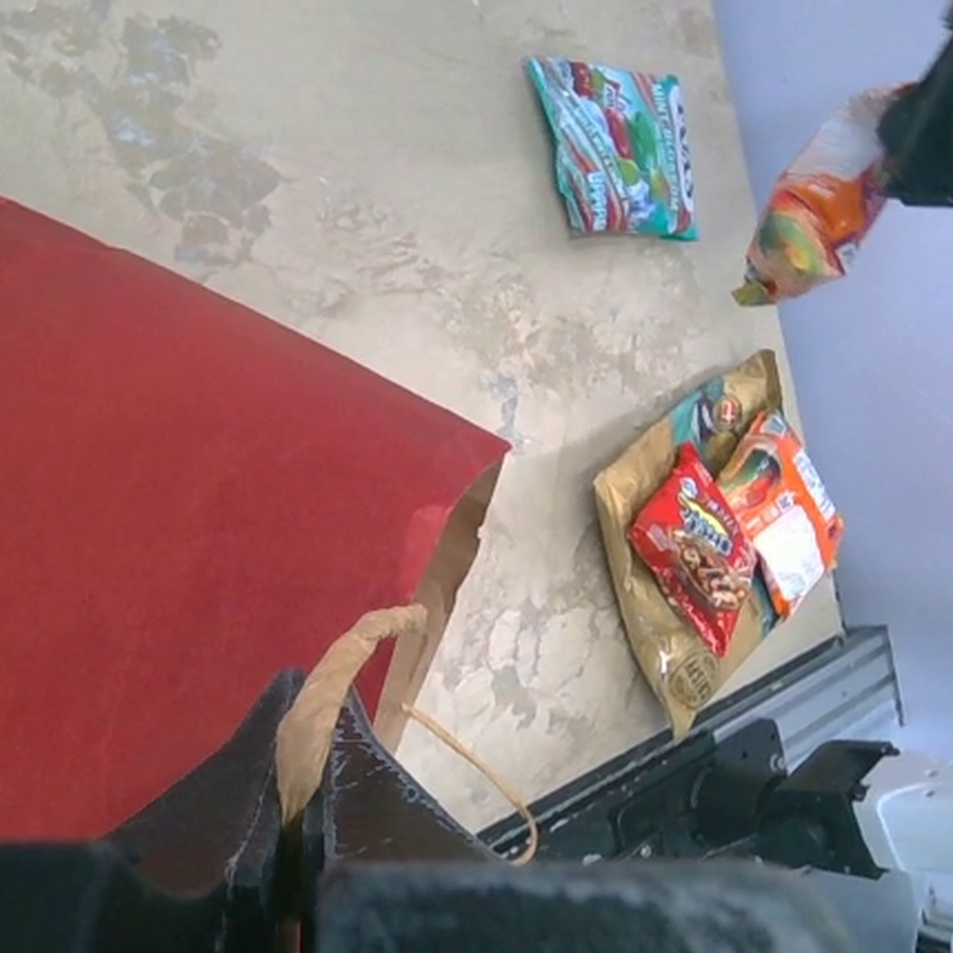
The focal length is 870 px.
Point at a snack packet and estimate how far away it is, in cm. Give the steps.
Position in the image: (618, 121)
Edge pixels: (601, 66), (624, 231)
Apparent span = √((624 - 601)² + (231 - 66)²) = 167 px
Actual span ≈ 12.7 cm
Distance from the camera = focal length × actual span / apparent span = 870 × 12.7 / 167 = 66.2 cm
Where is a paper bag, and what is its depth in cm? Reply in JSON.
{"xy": [49, 498], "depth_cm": 25.6}
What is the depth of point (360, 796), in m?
0.089
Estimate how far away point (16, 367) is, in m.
0.279
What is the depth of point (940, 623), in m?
0.777
